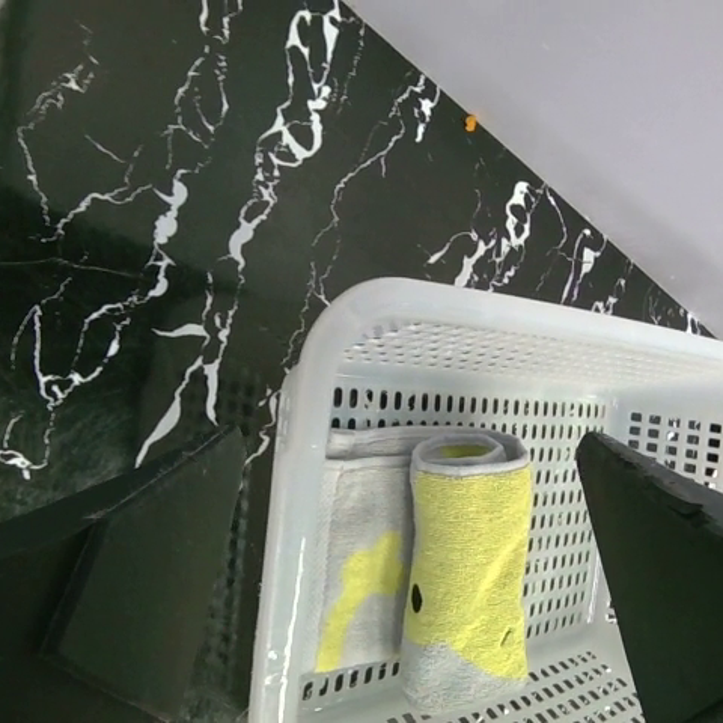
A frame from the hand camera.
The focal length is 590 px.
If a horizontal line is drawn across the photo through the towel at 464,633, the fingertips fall above it.
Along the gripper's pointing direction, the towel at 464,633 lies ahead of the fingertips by 0.008 meters.
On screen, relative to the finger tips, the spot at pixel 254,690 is lower.
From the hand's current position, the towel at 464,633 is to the right.
